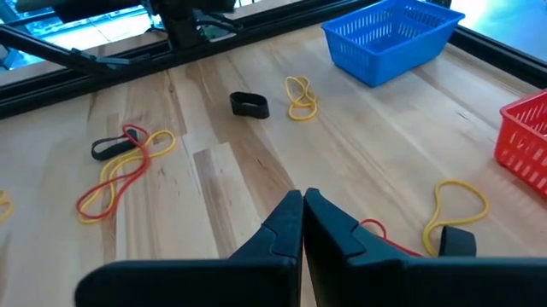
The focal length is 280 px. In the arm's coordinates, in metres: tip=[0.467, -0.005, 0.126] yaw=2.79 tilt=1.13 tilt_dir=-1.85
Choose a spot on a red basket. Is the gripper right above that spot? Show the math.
Red basket: at (521, 147)
Where the gripper would land: (317, 302)
Error right in the image ≈ 0.183 m
Error up in the image ≈ 0.104 m
Image right, in the arm's axes = (cos(yaw), sin(yaw)) = (cos(2.79), sin(2.79)) = (-0.939, 0.344)
Image up, in the arm's axes = (-sin(yaw), cos(yaw)) = (-0.344, -0.939)
Move = error right × image right + error up × image up = 0.183 × (-0.939, 0.344) + 0.104 × (-0.344, -0.939) = (-0.208, -0.035) m
New position = tip + move = (0.467, -0.005) + (-0.208, -0.035) = (0.259, -0.040) m
Distance to move = √((-0.208)² + (-0.035)²) = 0.211 m
Lined up (within 0.02 m)? 0.211 ≥ 0.02, so no
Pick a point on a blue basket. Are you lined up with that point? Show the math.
Blue basket: at (388, 37)
Where the gripper would land: (317, 302)
Error right in the image ≈ 0.148 m
Error up in the image ≈ 0.382 m
Image right, in the arm's axes = (cos(yaw), sin(yaw)) = (cos(2.79), sin(2.79)) = (-0.939, 0.344)
Image up, in the arm's axes = (-sin(yaw), cos(yaw)) = (-0.344, -0.939)
Move = error right × image right + error up × image up = 0.148 × (-0.939, 0.344) + 0.382 × (-0.344, -0.939) = (-0.270, -0.308) m
New position = tip + move = (0.467, -0.005) + (-0.270, -0.308) = (0.197, -0.313) m
Distance to move = √((-0.270)² + (-0.308)²) = 0.410 m
Lined up (within 0.02 m)? 0.410 ≥ 0.02, so no
